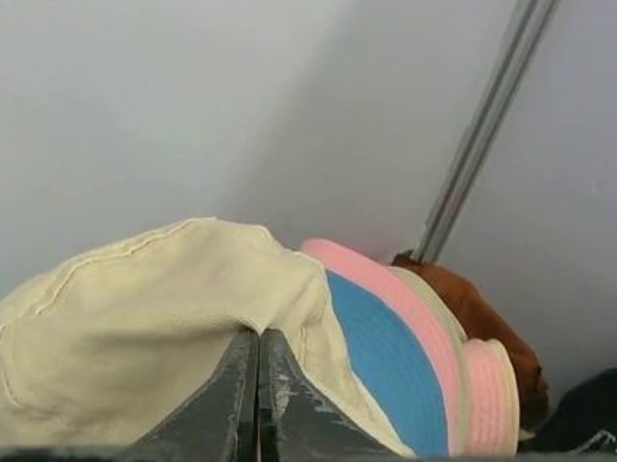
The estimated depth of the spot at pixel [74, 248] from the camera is 53.0 cm.
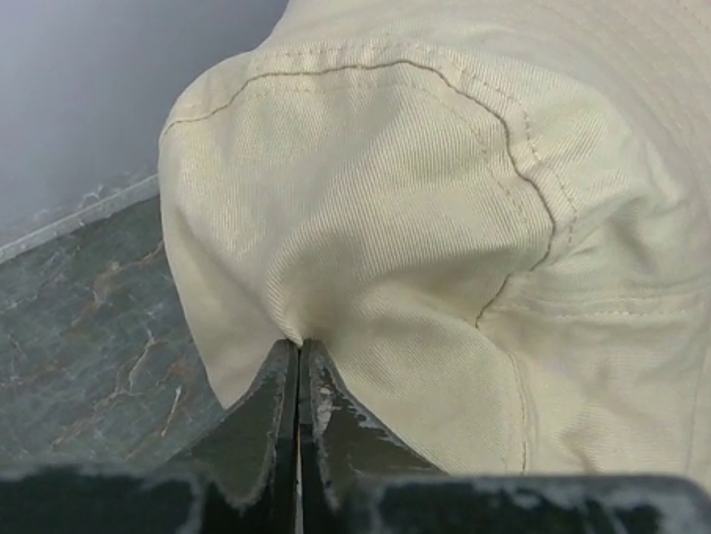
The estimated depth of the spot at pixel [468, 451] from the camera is 15.9 cm.
